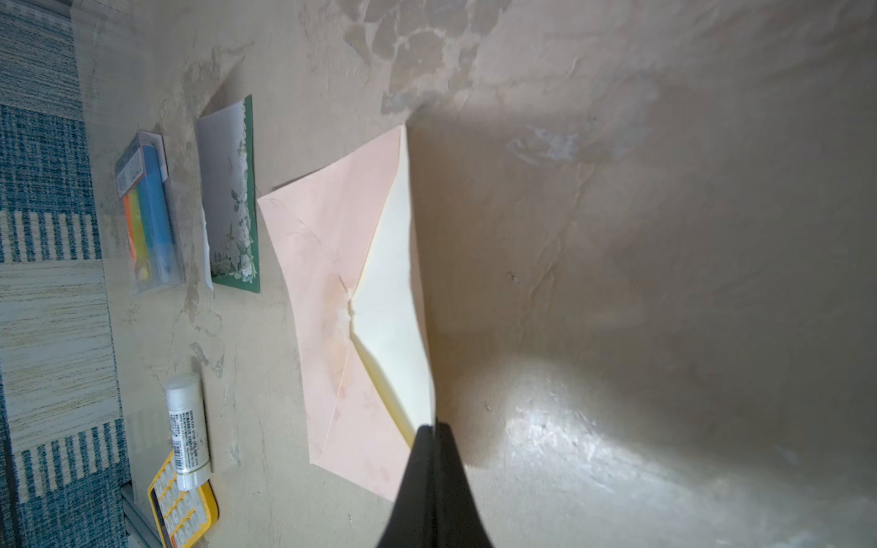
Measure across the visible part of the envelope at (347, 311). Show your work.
Actual size ≈ 17.3 cm
Endpoints: (331, 164), (367, 489)
Apparent size = √((367 - 331)² + (489 - 164)²) = 327 px
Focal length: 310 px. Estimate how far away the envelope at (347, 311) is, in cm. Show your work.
Depth = focal length · actual size / apparent size = 310 · 17.3 / 327 = 16.4 cm
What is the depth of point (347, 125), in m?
0.161
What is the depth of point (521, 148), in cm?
11.5
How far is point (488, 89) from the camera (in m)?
0.119
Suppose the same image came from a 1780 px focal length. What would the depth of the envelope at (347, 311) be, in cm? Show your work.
Depth = focal length · actual size / apparent size = 1780 · 17.3 / 327 = 94.2 cm
